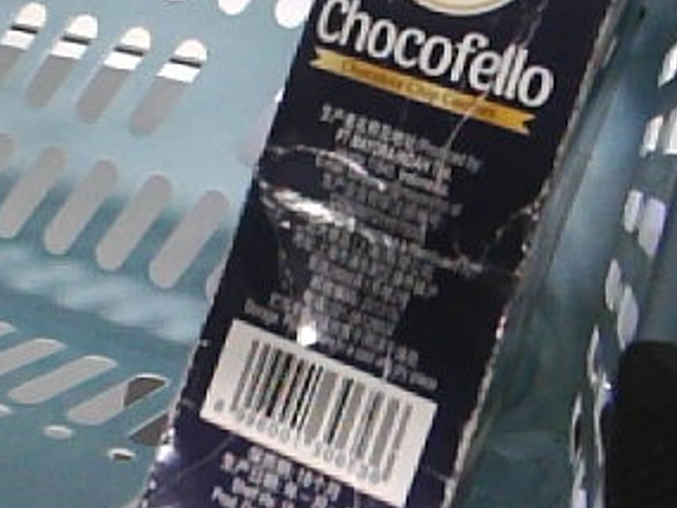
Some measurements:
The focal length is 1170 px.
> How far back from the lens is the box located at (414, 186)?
16.7 cm
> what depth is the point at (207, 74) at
33.6 cm
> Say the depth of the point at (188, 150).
34.0 cm
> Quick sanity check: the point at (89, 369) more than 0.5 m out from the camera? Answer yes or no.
no
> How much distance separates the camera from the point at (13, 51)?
35.3 cm
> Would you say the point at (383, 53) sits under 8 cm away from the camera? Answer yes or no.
no
